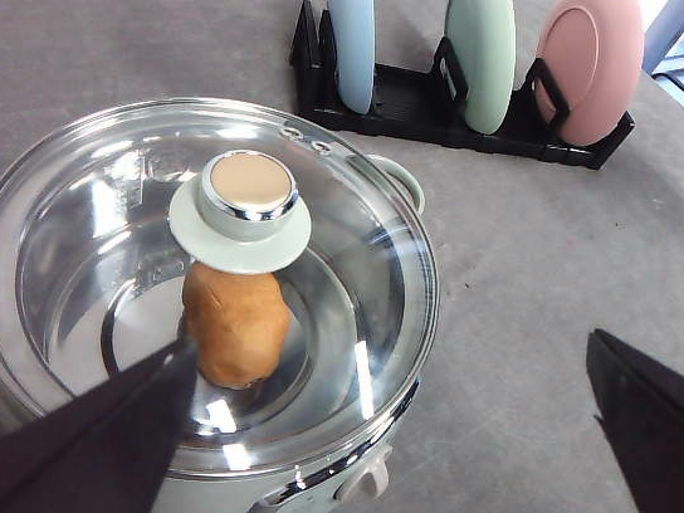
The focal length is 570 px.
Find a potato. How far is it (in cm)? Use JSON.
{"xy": [235, 328], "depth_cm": 33.3}
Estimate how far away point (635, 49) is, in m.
0.618
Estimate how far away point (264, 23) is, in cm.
73.0
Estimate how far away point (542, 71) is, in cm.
72.9
